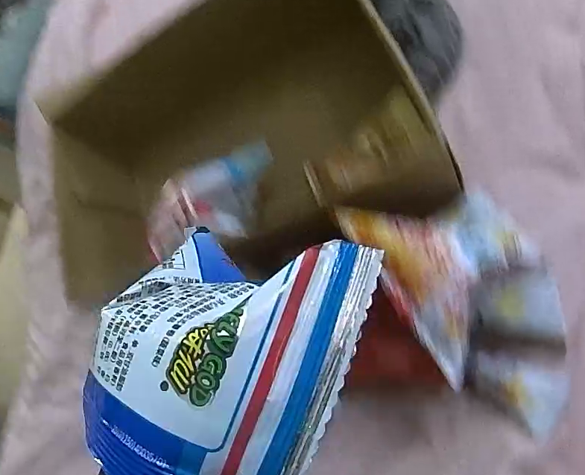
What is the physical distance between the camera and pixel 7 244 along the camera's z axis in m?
1.980

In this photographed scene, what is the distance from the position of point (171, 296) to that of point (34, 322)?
18.93 inches

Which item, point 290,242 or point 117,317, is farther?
point 290,242

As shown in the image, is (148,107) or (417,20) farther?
(148,107)

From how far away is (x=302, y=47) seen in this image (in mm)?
376

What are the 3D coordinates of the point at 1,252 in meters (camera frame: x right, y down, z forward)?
(-1.449, 0.016, 1.991)

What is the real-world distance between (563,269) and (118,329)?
232mm

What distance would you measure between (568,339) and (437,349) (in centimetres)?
8.7

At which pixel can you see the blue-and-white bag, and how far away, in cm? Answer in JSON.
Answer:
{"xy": [217, 387], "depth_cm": 8.0}

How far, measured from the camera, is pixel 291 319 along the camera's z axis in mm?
81

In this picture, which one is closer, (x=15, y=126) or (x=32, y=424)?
(x=32, y=424)

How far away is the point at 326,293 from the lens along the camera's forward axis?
8.2 centimetres

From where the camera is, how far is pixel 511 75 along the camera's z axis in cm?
30.6

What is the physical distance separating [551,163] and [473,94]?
0.085m

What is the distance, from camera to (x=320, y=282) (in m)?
0.082

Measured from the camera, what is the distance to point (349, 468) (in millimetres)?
228

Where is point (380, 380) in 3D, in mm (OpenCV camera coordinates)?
(50, 75, 240)

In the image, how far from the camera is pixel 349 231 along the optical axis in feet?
0.736
